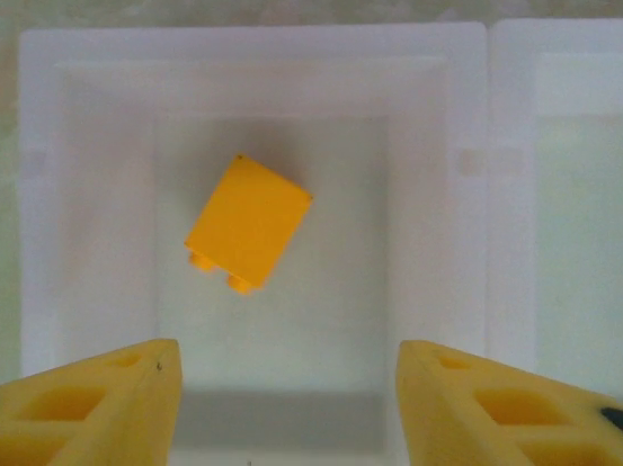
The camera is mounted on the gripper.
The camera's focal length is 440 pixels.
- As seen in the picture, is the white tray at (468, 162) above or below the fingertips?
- In the picture, the white tray at (468, 162) is above the fingertips.
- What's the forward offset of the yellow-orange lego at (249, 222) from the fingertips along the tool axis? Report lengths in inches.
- Roughly 2.5 in.
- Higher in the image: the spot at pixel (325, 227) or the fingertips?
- The spot at pixel (325, 227) is higher in the image.
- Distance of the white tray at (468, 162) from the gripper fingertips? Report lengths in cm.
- It's 6.0 cm.
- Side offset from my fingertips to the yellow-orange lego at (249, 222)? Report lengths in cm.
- That's 1.4 cm to the left.
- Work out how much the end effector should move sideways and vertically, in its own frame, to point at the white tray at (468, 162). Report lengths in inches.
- Go 1.7 in to the right and 1.0 in up.
